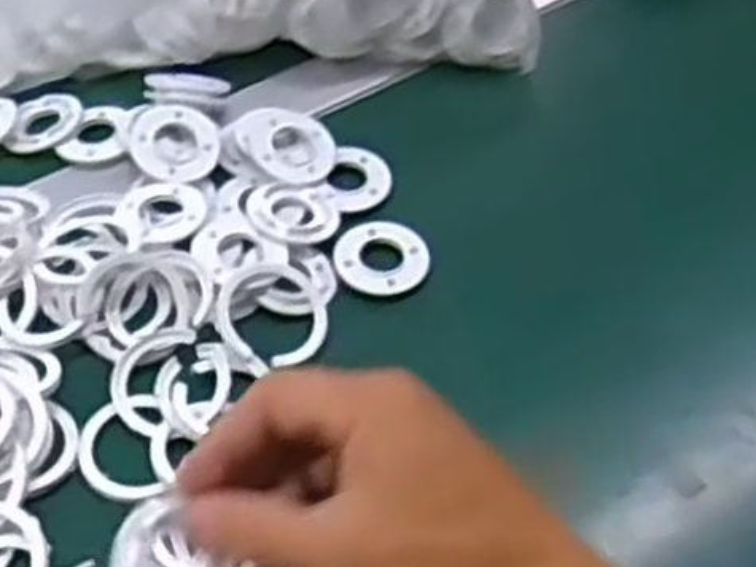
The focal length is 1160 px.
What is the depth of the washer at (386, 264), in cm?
55.8
